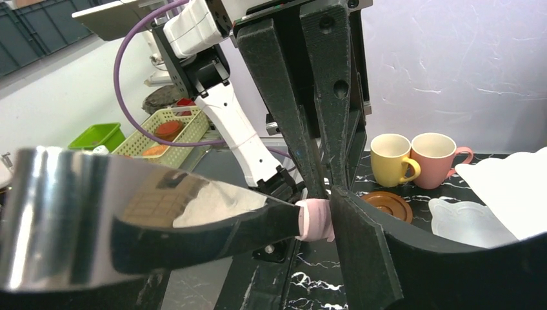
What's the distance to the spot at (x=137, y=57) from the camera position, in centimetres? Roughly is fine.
258 cm

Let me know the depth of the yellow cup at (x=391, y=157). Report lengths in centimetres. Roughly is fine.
57 cm

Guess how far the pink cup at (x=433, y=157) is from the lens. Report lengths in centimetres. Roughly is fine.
54 cm

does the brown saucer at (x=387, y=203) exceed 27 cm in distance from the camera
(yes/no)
yes

